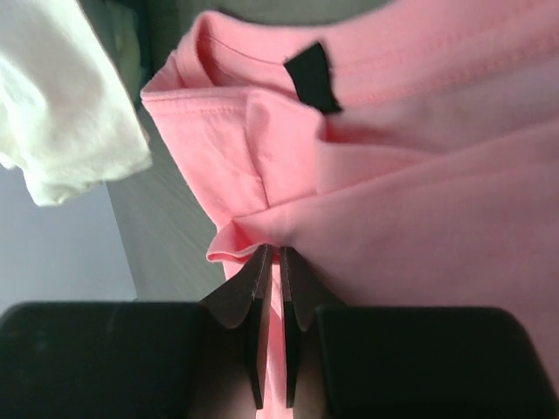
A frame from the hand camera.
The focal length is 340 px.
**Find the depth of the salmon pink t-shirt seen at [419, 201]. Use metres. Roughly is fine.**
0.09 m

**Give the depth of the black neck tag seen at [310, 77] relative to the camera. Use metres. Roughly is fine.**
0.11 m

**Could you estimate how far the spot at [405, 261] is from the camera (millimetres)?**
101 mm

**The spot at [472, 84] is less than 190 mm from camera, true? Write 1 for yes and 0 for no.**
1

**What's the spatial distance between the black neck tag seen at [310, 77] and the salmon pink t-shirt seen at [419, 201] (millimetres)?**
52 mm

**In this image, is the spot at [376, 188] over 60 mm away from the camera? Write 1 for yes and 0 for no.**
1

